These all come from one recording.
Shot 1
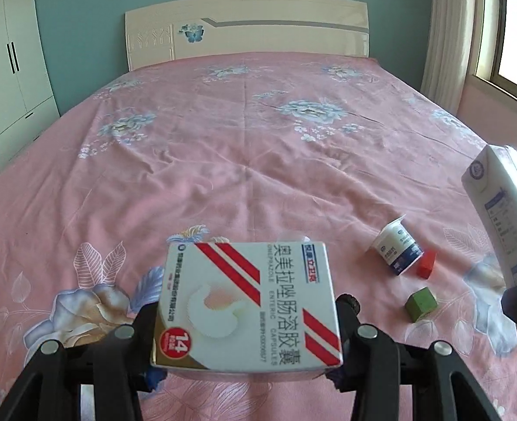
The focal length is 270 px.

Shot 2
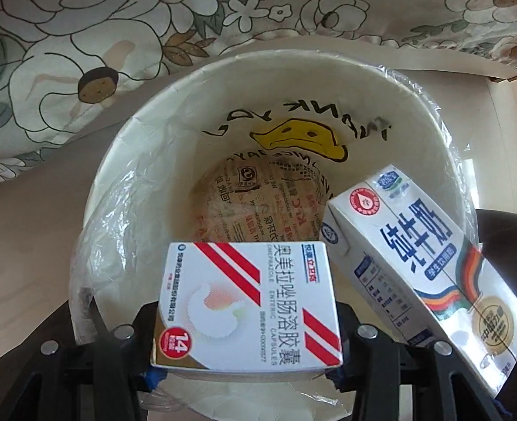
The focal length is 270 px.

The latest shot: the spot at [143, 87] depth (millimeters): 141
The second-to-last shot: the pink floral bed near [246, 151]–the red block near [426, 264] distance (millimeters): 425
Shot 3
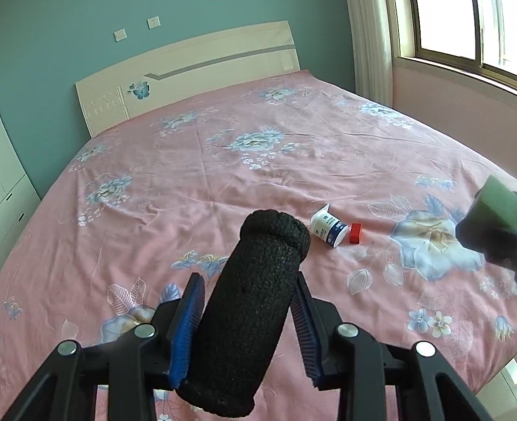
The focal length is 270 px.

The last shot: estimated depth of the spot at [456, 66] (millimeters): 1218
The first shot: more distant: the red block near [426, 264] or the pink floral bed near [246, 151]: pink floral bed
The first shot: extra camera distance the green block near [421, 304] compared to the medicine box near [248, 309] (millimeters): 190
